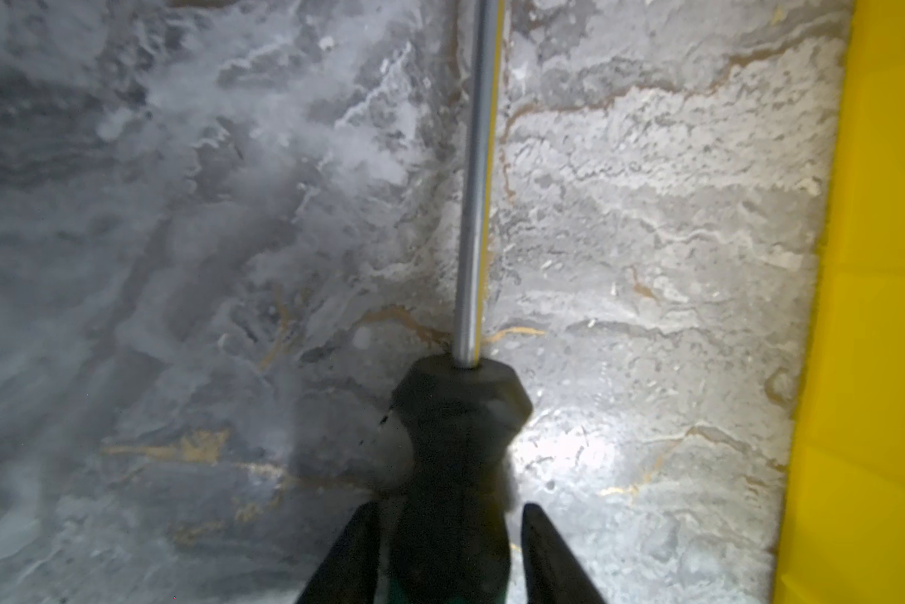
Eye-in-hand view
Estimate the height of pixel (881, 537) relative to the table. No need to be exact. About 2 centimetres.
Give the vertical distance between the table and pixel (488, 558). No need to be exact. About 2 centimetres.
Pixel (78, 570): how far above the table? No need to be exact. About 0 centimetres.
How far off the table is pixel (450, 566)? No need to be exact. About 2 centimetres.
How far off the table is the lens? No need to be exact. About 8 centimetres.
